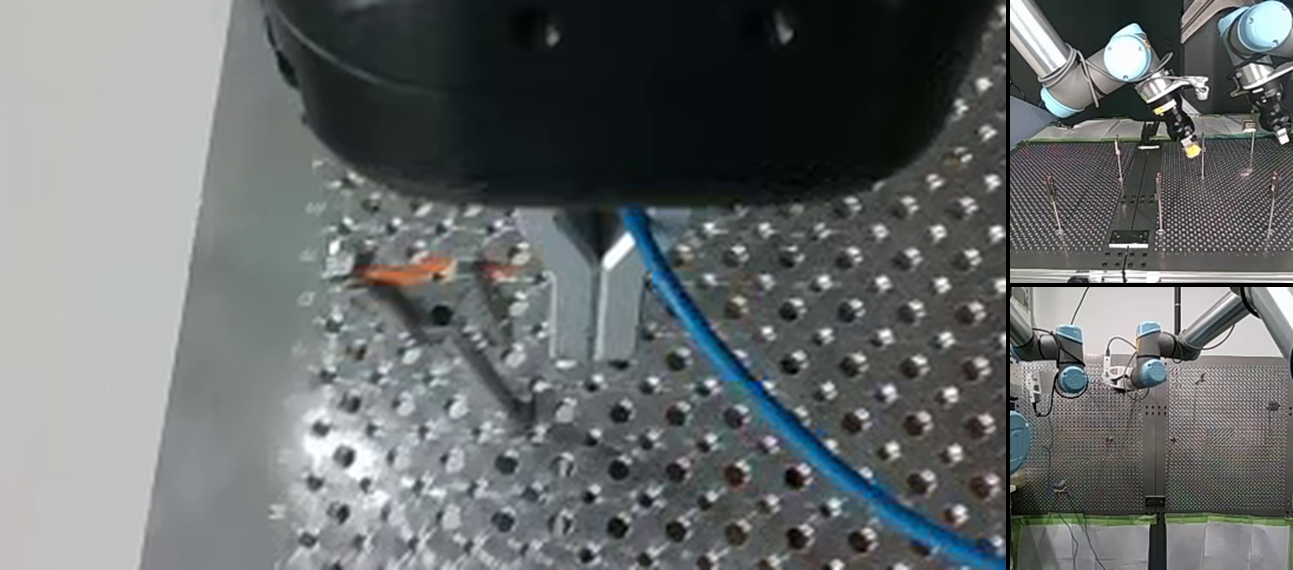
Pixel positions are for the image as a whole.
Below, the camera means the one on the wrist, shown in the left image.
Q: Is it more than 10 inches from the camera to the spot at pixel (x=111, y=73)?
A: Yes.
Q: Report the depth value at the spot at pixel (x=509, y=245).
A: 0.393 metres.
